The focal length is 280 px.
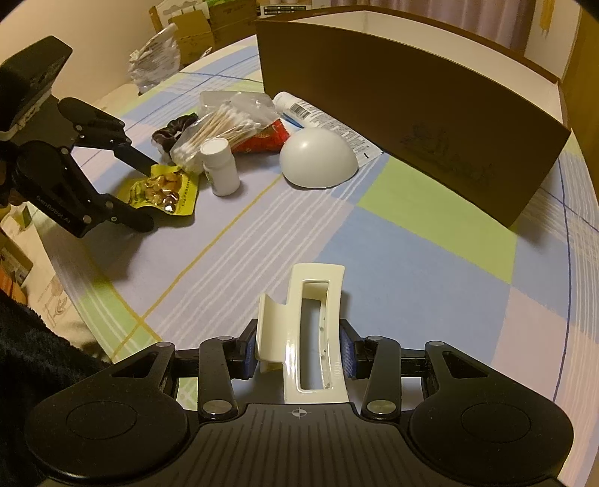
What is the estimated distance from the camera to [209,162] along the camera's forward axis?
0.685 feet

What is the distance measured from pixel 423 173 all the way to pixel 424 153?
0.073 feet

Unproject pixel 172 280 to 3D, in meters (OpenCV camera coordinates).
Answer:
(-0.097, 0.015, 0.193)

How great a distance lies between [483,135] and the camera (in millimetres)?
171

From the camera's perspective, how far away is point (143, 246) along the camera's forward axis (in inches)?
8.31

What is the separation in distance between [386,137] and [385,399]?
0.254 metres

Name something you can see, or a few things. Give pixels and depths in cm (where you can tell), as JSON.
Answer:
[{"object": "round table", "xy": [430, 262], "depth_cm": 19.5}, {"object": "hair clip", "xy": [305, 330]}, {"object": "box", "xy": [411, 124], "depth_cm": 21.7}]

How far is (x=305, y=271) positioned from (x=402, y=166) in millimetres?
176

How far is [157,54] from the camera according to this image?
0.829 meters

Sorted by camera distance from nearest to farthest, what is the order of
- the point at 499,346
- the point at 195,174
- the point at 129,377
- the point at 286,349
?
the point at 129,377, the point at 286,349, the point at 499,346, the point at 195,174

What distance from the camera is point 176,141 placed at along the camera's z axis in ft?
0.755

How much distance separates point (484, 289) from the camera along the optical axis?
0.182 metres

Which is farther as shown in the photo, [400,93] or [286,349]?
[400,93]

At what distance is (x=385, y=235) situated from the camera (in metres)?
0.209

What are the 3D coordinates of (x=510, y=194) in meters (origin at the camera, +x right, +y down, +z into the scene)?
(0.179, -0.056, 0.186)

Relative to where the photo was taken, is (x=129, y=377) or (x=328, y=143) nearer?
(x=129, y=377)

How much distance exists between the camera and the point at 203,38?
0.884 meters

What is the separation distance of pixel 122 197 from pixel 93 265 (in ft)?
0.269
